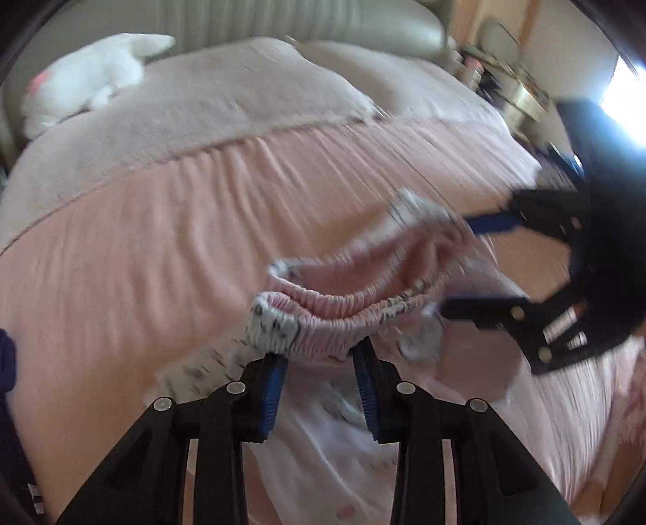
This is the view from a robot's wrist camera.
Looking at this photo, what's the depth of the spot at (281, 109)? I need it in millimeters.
256 millimeters.
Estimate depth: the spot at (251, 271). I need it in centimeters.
16.8 centimeters.
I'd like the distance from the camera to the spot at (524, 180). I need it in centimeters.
34.2 centimeters.
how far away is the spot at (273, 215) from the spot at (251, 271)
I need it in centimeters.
5.6 centimeters.
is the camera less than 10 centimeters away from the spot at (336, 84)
No.
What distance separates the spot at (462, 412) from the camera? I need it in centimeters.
6.3 centimeters.
